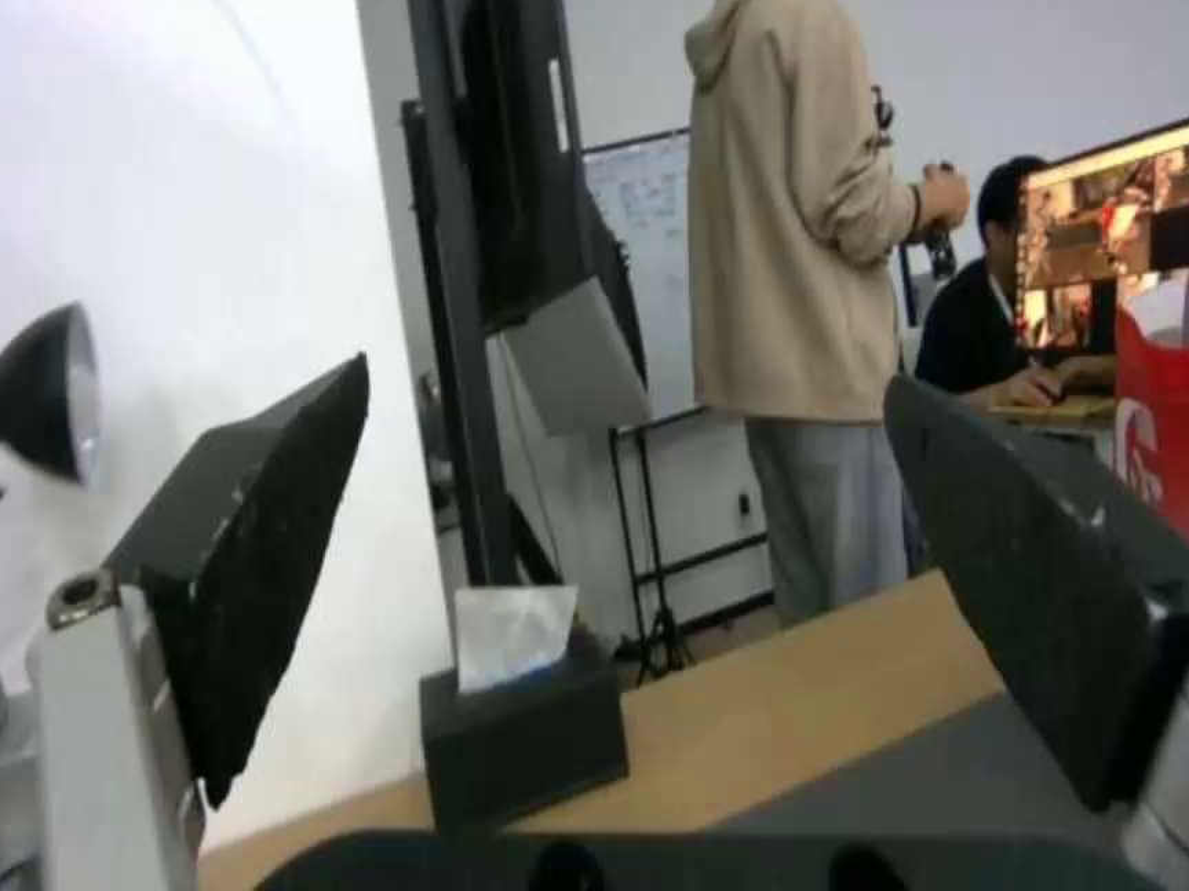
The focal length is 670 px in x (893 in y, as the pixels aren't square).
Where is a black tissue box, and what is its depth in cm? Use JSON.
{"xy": [529, 744], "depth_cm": 65.7}
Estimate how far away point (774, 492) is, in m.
1.454
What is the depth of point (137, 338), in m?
0.734
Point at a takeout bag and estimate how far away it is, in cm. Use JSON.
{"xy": [1177, 393], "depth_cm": 45.5}
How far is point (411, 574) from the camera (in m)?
0.803
